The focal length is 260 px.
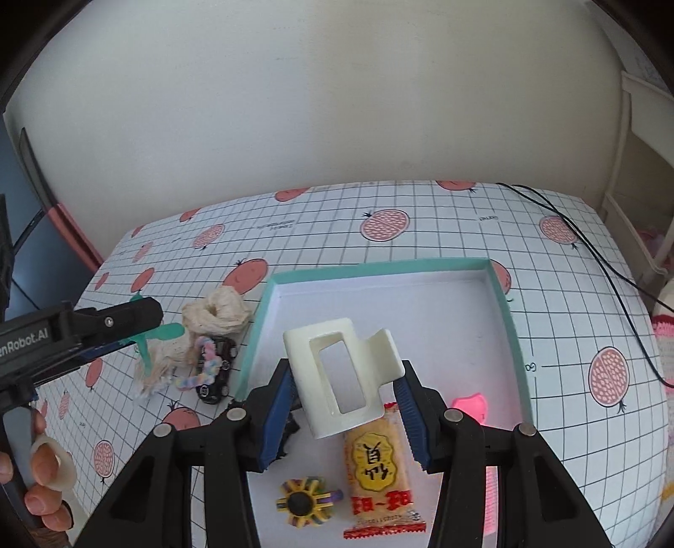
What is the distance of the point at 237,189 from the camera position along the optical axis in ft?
1.775

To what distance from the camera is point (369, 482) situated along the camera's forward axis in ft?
0.442

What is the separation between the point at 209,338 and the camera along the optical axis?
9.37 inches

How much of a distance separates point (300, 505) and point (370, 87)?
0.516 metres

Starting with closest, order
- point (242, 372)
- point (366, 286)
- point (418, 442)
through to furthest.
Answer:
point (418, 442), point (242, 372), point (366, 286)

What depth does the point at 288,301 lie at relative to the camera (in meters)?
0.277

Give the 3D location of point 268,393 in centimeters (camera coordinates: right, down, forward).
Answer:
(-2.7, 3.5, 8.8)

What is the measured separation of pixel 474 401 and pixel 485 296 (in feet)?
0.385

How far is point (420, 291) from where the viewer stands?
0.246 metres

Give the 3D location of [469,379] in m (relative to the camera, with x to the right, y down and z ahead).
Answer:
(0.104, 0.067, 0.184)

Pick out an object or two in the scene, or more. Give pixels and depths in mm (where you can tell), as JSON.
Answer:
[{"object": "round yellow-and-multicolour toy", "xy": [306, 502], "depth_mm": 121}, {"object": "black cable", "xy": [590, 245]}, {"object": "pastel braided hair tie", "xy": [204, 369]}, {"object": "packaged snack", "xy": [377, 468], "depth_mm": 140}]

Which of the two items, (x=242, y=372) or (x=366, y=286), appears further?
(x=366, y=286)

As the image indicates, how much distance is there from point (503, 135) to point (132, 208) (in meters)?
1.083

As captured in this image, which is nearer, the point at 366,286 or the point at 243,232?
the point at 366,286

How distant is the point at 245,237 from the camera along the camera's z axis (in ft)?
1.277

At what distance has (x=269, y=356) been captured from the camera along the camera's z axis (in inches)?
9.44

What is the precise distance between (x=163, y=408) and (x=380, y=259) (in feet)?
1.025

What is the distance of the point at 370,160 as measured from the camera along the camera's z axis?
0.430 meters
